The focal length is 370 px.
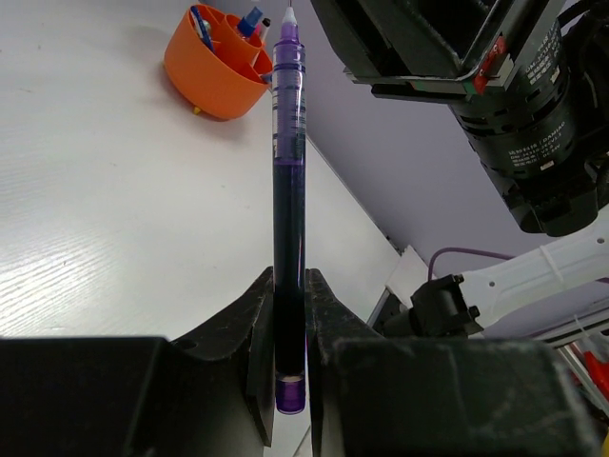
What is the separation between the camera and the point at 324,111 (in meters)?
0.78

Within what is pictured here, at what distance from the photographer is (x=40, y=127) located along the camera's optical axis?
0.36m

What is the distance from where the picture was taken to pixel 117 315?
315 mm

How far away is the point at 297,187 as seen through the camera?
0.11m

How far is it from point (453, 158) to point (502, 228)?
166mm

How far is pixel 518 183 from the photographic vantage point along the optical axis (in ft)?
0.76

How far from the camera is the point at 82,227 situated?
0.34 metres

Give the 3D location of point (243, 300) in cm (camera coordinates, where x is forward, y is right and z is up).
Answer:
(10.6, -1.8, -1.9)

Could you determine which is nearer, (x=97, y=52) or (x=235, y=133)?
(x=97, y=52)

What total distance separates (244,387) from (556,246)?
46.4cm

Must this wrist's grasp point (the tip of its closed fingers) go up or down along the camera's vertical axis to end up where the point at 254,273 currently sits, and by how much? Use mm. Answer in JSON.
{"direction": "down", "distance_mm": 32}

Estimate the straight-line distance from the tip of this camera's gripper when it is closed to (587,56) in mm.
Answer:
179

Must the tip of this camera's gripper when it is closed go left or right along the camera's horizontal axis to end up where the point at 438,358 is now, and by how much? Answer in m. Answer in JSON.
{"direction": "right", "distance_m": 0.017}

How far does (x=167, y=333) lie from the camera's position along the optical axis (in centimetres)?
33.7

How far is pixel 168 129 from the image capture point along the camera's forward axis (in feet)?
1.59

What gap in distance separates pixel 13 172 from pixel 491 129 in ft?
1.22

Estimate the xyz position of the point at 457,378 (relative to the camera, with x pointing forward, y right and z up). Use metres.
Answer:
(0.032, 0.013, -0.012)

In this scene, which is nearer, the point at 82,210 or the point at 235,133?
the point at 82,210

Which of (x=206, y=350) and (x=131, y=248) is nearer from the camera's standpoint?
(x=206, y=350)

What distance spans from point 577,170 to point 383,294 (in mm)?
442

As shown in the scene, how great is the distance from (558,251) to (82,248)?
1.617ft

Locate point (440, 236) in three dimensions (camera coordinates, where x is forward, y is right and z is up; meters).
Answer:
(0.770, 0.275, -0.005)

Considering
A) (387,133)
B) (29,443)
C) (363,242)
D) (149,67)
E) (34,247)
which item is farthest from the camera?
(387,133)

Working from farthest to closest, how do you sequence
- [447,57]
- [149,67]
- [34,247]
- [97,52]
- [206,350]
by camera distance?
[149,67]
[97,52]
[34,247]
[447,57]
[206,350]

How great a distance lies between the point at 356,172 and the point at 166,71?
417 millimetres

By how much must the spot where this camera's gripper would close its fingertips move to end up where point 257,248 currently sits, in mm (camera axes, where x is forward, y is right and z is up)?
(331, -58, -2)

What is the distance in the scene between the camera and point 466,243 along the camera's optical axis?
29.62 inches
